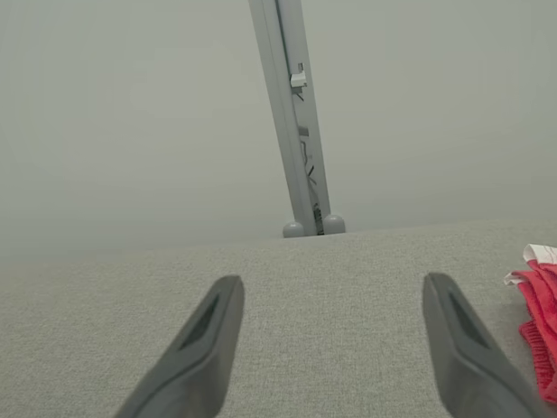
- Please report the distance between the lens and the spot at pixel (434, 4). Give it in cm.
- 63.0 cm
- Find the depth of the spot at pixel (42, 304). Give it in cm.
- 45.4 cm
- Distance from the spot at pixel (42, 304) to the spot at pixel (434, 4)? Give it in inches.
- 24.3 in
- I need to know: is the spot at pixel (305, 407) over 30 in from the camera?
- No
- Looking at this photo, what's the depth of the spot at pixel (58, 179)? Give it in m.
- 0.828 m
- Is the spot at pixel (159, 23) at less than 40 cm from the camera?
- No
